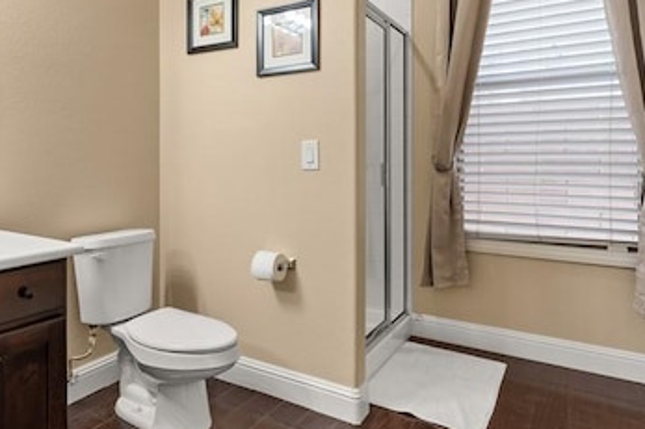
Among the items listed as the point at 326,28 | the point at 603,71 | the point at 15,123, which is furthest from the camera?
the point at 603,71

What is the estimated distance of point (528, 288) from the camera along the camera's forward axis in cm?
300

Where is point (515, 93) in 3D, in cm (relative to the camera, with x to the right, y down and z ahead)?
(104, -69, 291)

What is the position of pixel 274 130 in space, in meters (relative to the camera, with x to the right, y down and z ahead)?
(-0.24, -0.40, 2.25)

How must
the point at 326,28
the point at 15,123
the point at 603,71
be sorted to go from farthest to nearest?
1. the point at 603,71
2. the point at 326,28
3. the point at 15,123

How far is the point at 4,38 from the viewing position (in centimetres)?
168

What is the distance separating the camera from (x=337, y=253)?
2.18 meters

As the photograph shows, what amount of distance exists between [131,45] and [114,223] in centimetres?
91

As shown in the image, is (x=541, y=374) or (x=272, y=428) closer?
(x=272, y=428)

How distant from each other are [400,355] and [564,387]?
753mm

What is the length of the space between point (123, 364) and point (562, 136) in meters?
2.51

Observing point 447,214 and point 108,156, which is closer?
point 108,156

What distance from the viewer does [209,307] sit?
8.20 feet

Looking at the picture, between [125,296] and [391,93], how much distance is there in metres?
1.87

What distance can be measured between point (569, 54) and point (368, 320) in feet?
5.77

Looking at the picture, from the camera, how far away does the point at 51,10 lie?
6.05 feet

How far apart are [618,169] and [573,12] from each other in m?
0.85

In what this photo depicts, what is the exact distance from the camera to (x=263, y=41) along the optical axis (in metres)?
2.21

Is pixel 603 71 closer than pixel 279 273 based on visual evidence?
No

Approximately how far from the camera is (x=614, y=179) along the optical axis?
2.78 m

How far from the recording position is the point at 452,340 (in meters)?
3.15

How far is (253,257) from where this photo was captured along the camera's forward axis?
233 centimetres

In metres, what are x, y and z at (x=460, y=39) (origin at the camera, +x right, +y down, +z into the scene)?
(0.74, -0.99, 2.83)
